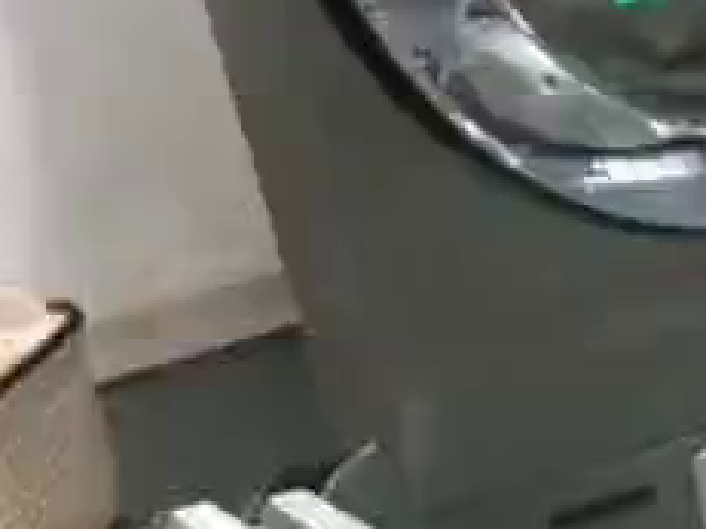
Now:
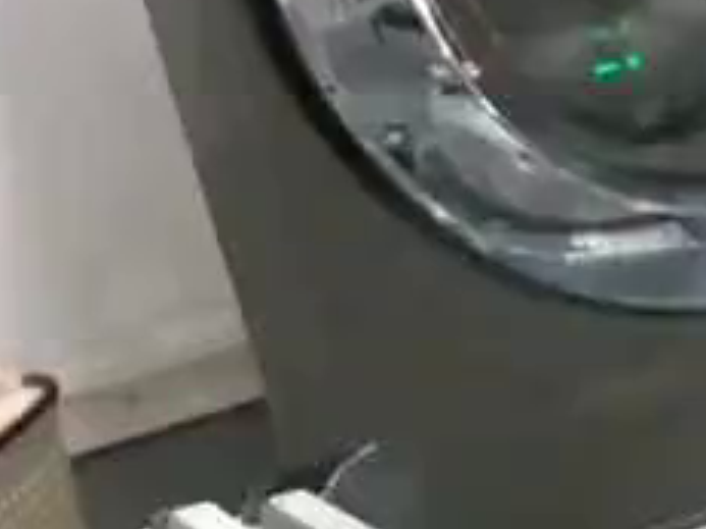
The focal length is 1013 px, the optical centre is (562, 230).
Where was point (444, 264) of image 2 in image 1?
[476, 185]
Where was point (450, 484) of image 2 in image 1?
[476, 401]
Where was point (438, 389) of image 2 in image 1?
[466, 307]
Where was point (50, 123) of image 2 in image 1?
[68, 57]
